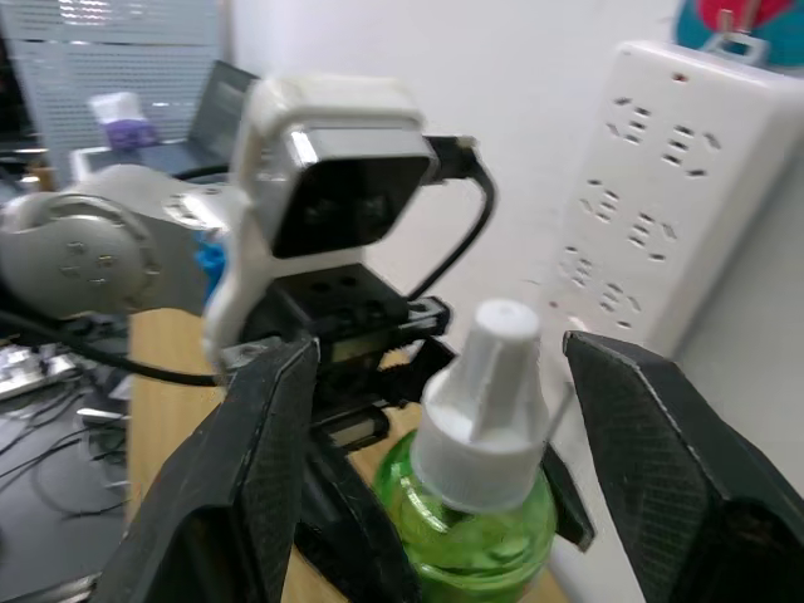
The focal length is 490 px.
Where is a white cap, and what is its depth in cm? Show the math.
Position in the image: (479, 442)
Endpoints: (423, 392), (547, 419)
Size in the image = √((547 - 423)² + (419 - 392)²) = 127 px
Physical size ≈ 2.5 cm
Depth = focal length × physical size / size in the image = 490 × 2.5 / 127 = 9.6 cm
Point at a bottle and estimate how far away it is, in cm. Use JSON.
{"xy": [461, 489], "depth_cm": 10.1}
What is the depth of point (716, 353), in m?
0.24
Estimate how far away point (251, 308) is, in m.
0.17
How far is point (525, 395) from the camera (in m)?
0.09
